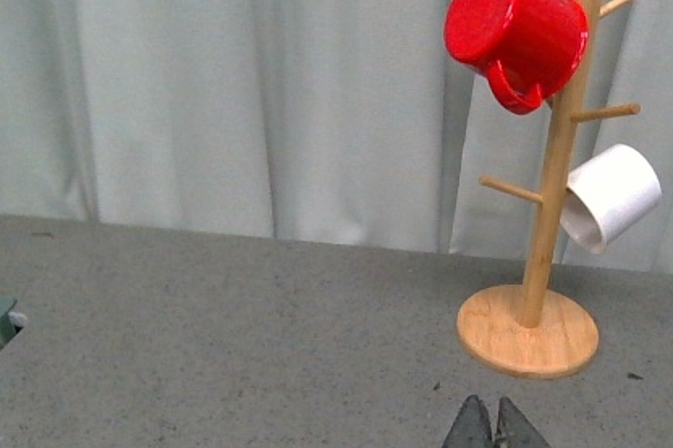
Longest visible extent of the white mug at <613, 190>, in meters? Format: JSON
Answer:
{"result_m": 0.09}
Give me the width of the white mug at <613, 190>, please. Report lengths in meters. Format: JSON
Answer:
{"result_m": 0.06}
